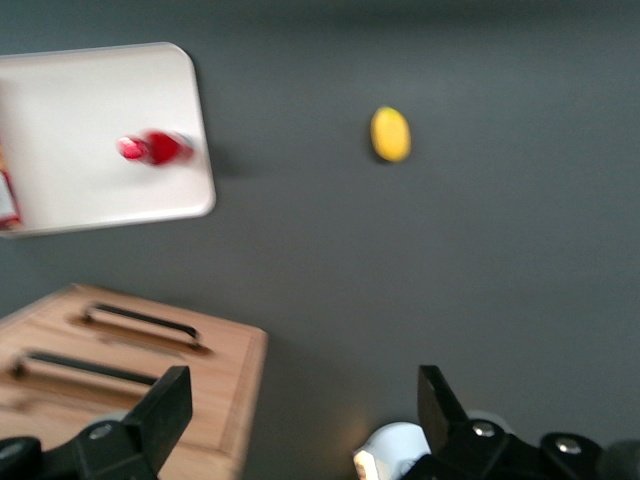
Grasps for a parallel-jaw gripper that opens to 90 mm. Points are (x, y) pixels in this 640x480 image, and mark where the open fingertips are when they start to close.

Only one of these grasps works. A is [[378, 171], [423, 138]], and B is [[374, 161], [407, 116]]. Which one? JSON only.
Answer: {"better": "B", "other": "slips"}

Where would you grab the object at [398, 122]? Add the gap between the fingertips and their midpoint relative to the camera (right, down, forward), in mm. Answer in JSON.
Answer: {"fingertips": [[364, 149], [410, 117]], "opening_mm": 89, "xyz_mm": [102, -174, 627]}

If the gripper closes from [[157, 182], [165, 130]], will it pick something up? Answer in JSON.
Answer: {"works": false, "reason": "slips"}

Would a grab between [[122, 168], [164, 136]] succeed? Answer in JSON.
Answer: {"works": true}

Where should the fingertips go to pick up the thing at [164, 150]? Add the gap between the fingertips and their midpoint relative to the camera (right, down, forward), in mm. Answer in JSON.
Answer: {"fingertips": [[135, 175], [147, 125]], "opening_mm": 67, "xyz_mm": [-234, -115, 491]}

